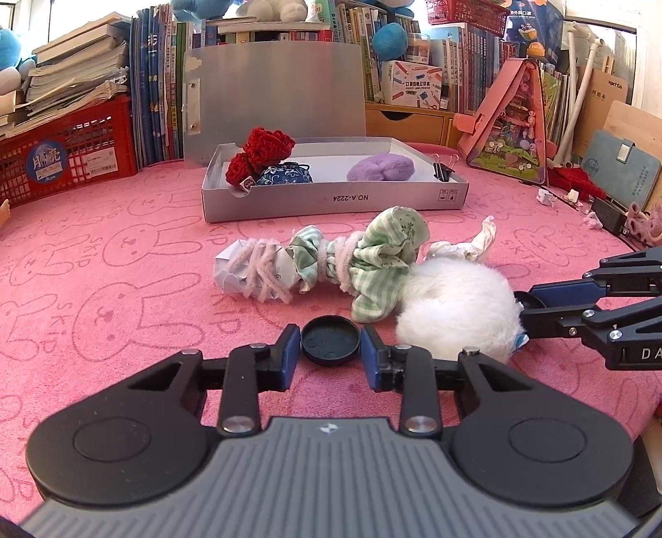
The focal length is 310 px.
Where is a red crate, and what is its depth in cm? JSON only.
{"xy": [86, 146], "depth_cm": 37.7}
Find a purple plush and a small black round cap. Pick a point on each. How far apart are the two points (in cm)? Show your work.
Purple plush: at (384, 166), depth ≈ 33.8 cm
Small black round cap: at (329, 339), depth ≈ 16.7 cm
Offset in the image plane ≈ 16.2 cm
Depth offset = 33.8 - 16.7 = 17.1 cm
Total distance = √(offset in the image plane² + depth offset²) = √(16.2² + 17.1²) = 23.6 cm
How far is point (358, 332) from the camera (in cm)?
16.6
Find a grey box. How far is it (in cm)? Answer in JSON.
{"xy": [329, 157], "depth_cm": 48.7}
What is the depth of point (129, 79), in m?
0.365
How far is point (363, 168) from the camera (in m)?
0.343
